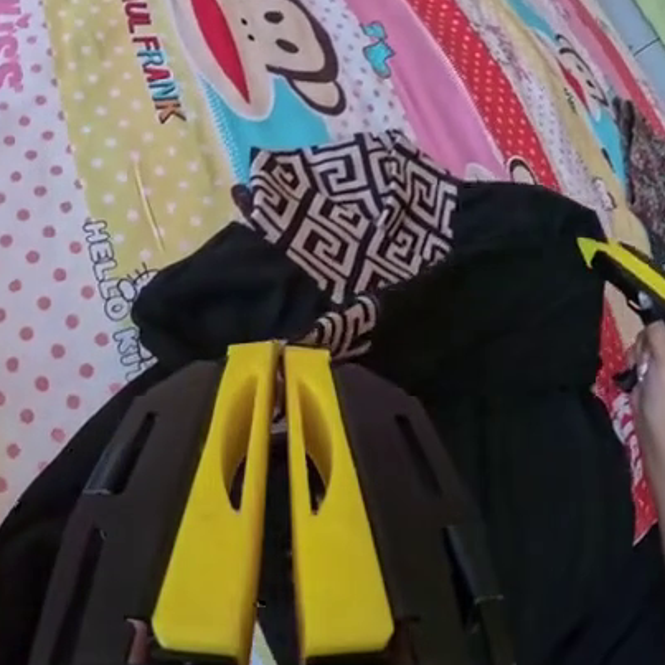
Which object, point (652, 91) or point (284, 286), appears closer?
point (284, 286)

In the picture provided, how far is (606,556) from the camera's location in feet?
1.416

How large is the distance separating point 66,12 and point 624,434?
2.413ft

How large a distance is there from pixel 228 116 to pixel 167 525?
0.369m

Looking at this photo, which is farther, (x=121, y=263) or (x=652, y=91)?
(x=652, y=91)

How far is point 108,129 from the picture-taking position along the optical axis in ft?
1.013

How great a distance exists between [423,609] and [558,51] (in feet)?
3.256

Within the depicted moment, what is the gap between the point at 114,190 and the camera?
30.0 cm

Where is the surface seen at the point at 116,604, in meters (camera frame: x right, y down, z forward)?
(-0.032, 0.041, 0.058)

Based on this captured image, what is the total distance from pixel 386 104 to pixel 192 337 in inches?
13.59

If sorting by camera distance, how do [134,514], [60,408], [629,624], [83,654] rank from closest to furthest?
1. [83,654]
2. [134,514]
3. [60,408]
4. [629,624]

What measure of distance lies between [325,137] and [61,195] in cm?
24.0

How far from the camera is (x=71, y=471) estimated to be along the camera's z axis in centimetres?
22.7

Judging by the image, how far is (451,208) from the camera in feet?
1.494

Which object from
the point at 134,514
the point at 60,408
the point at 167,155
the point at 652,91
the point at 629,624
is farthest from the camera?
the point at 652,91

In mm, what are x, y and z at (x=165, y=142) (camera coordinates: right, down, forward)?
(-126, -148, 330)

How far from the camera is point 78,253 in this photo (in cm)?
27.5

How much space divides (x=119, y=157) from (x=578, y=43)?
3.241 ft

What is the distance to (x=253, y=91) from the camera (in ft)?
1.267

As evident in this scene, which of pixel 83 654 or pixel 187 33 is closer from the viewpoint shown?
pixel 83 654

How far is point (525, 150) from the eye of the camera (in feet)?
1.871

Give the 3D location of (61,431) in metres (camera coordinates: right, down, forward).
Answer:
(-0.159, 0.057, 0.243)

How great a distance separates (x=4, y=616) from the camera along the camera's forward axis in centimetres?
18.2
